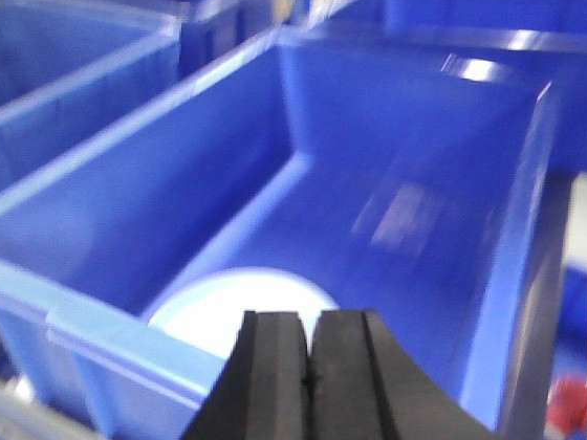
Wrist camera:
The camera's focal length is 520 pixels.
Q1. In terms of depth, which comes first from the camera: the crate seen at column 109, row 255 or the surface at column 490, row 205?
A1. the crate seen at column 109, row 255

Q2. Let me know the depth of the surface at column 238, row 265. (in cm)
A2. ~57.5 cm

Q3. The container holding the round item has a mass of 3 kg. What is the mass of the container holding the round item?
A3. The mass of the container is 3 kg.

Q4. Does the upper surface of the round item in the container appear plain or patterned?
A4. The visible surface of the round item appears plain.

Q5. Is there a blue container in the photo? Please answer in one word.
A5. Yes

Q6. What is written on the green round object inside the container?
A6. The round object is white, not green.

